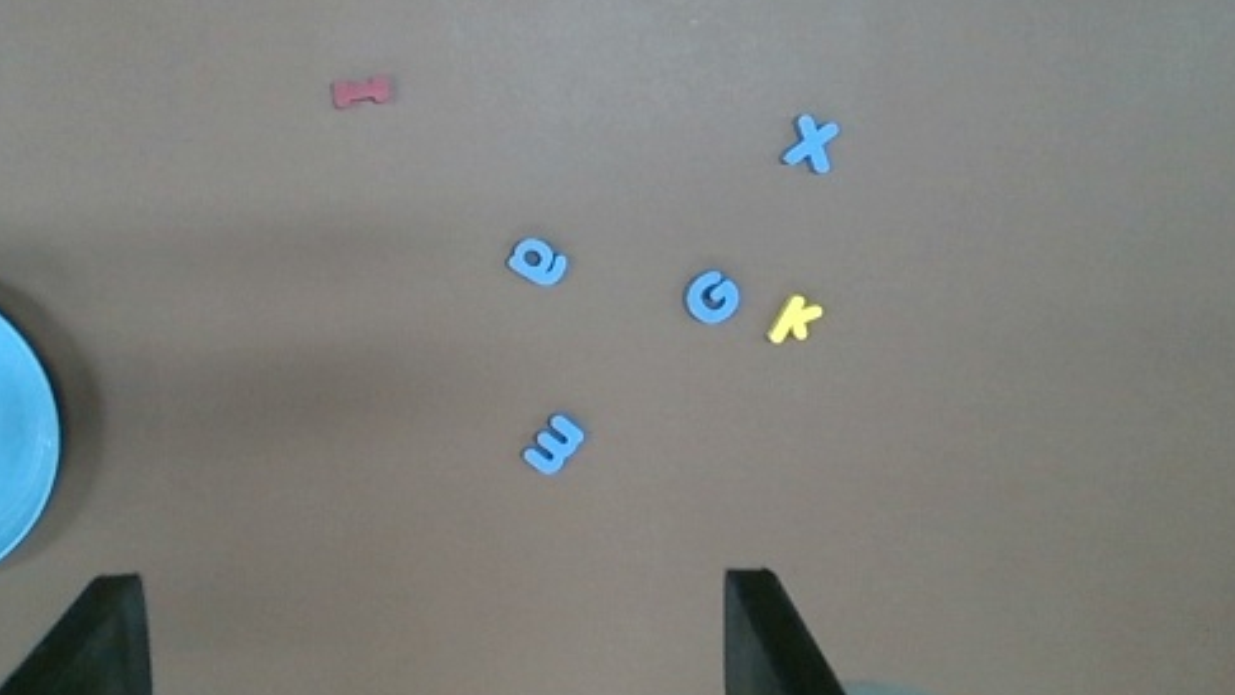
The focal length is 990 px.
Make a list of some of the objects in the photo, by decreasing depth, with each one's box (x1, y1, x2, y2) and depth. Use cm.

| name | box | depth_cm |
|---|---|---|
| blue letter | [522, 413, 586, 474] | 61.8 |
| blue letter | [685, 269, 740, 325] | 61.4 |
| blue letter | [507, 238, 568, 287] | 60.8 |
| blue letter | [781, 114, 842, 175] | 60.5 |

